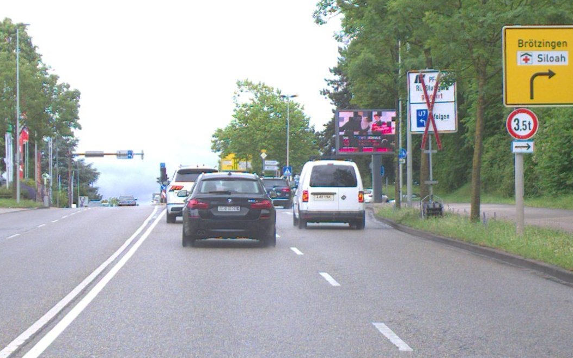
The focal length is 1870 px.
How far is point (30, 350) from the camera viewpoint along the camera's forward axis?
1548cm

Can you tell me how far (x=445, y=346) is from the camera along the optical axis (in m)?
16.0

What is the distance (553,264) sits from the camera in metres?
28.6

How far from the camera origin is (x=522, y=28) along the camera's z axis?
3518 cm

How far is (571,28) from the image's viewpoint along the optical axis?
116 ft

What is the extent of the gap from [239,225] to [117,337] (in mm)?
18976

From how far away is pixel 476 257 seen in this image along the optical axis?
31.2 m

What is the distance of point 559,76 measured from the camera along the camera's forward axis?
115ft

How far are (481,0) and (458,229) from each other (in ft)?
17.7

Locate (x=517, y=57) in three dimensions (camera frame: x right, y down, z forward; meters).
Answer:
(4.31, -2.25, 34.91)

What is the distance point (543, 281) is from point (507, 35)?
15.4m

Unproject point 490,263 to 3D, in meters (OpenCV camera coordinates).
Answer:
(3.22, 1.32, 29.45)

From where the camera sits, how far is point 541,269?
91.5 feet

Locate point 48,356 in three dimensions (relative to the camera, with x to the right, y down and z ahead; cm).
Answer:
(-192, 142, 1497)

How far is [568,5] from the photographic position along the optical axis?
39.0 meters
